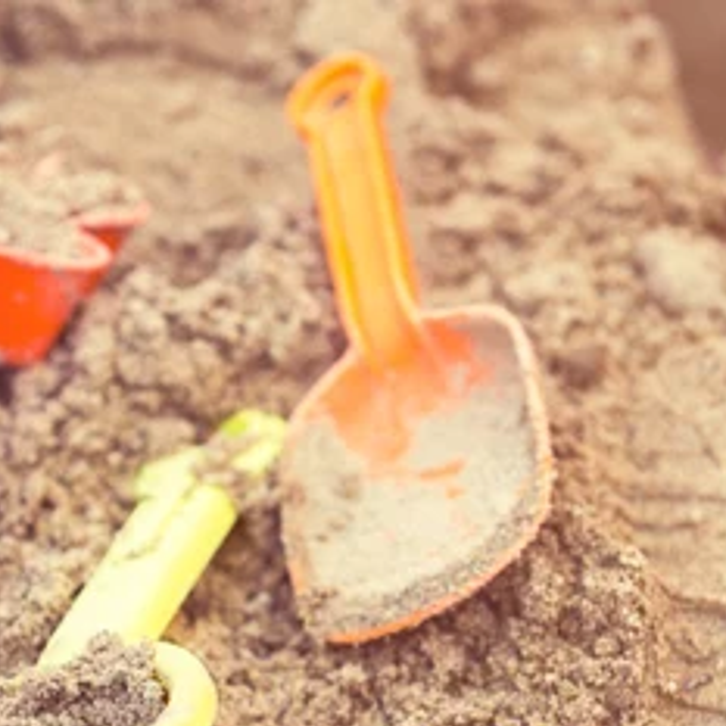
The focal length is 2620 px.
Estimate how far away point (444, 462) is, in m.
0.825
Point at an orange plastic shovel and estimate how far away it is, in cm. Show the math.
Location: (400, 400)
Opposite edges: (356, 57), (425, 618)
Size in pixels = √((425 − 356)² + (618 − 57)²) = 565 px
True size ≈ 17.9 cm
Depth = focal length × true size / size in pixels = 2620 × 17.9 / 565 = 83.0 cm
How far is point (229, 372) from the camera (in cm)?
84.5
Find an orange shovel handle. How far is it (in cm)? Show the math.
Location: (359, 204)
Opposite edges: (331, 57), (391, 366)
Size in pixels = √((391 − 331)² + (366 − 57)²) = 315 px
True size ≈ 10.2 cm
Depth = focal length × true size / size in pixels = 2620 × 10.2 / 315 = 84.8 cm
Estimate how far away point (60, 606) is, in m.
0.779
